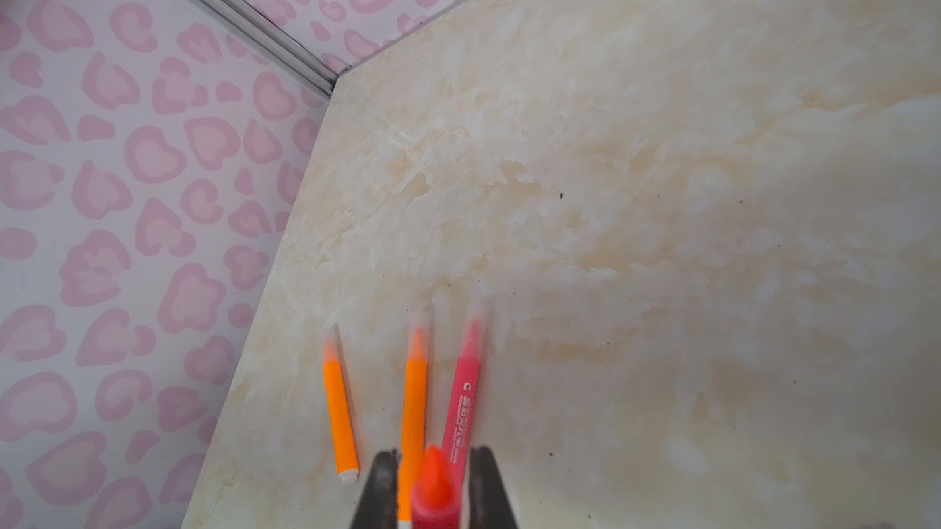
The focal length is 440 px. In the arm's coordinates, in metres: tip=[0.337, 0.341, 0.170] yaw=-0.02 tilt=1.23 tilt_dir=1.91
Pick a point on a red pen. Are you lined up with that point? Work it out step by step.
Red pen: pixel (433, 518)
Where the gripper would land, going straight down: (423, 478)
Gap right in the image ≈ 0.003 m
Gap up in the image ≈ -0.008 m
Image right, in the arm's axes = (cos(yaw), sin(yaw)) = (cos(-0.02), sin(-0.02)) = (1.000, -0.020)
Image up, in the arm's axes = (-sin(yaw), cos(yaw)) = (0.020, 1.000)
Move = gap right * image right + gap up * image up = 0.003 * (1.000, -0.020) + (-0.008) * (0.020, 1.000) = (0.003, -0.008) m
Goal = tip + move = (0.337, 0.341) + (0.003, -0.008) = (0.340, 0.333) m
Length of the move = sqrt(0.003^2 + (-0.008)^2) = 0.009 m
Lined up (within 0.02 m)? 0.009 < 0.02, so yes
